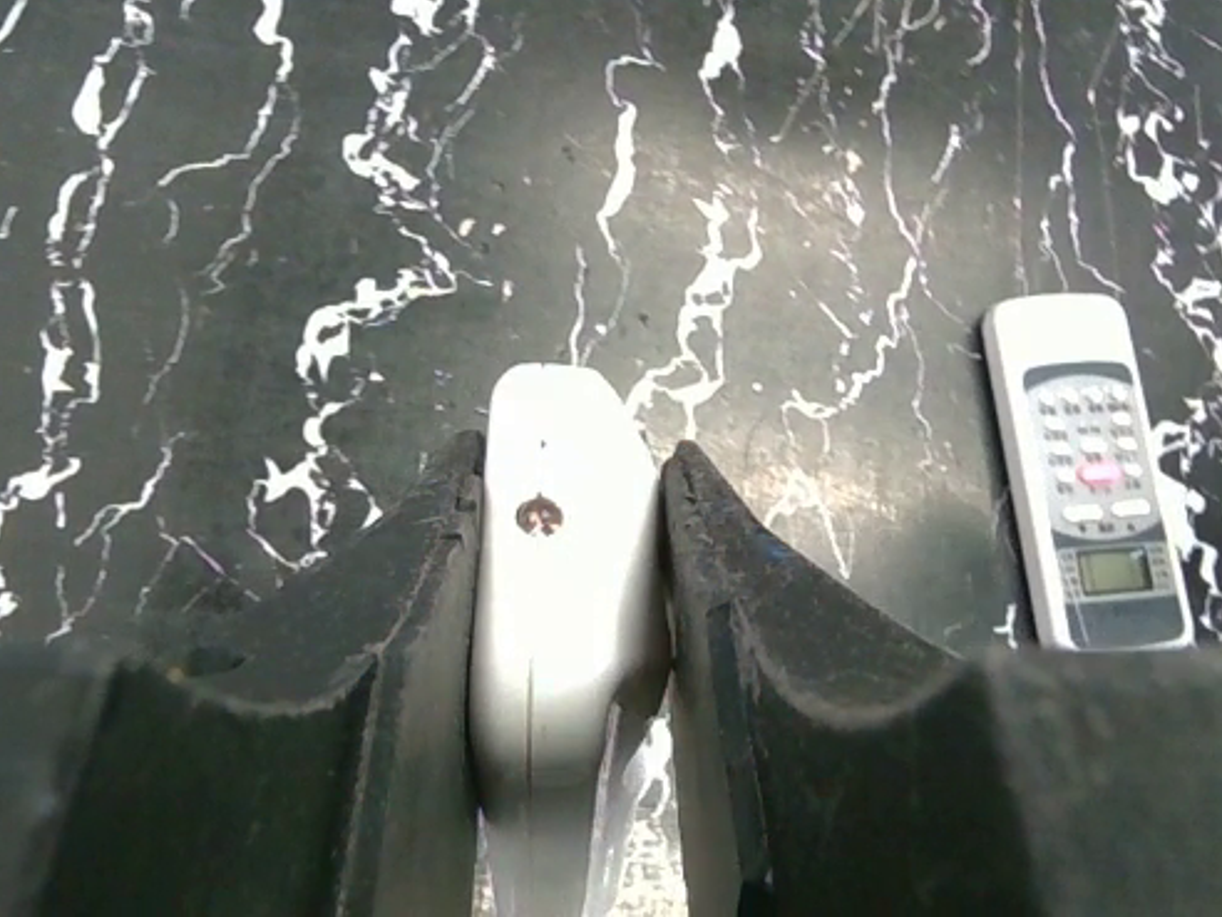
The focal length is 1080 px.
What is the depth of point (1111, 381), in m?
0.40
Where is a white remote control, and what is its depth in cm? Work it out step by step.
Location: (1099, 562)
Opposite edges: (1008, 491), (1150, 462)
Size in the image = √((1150 - 1008)² + (491 - 462)²) = 145 px
Actual size ≈ 5.4 cm
Depth = focal length · actual size / size in the image = 1080 · 5.4 / 145 = 40.2 cm
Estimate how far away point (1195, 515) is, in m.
0.41
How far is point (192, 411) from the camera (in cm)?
37.0
